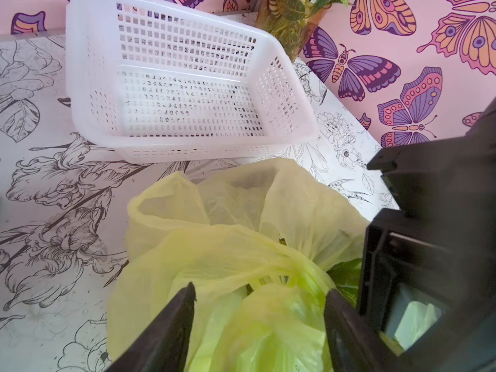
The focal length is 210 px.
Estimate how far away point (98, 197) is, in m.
0.281
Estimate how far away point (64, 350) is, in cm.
21.3
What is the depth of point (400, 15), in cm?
51.7
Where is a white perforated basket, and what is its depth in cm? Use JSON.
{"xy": [182, 83], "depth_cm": 42.3}
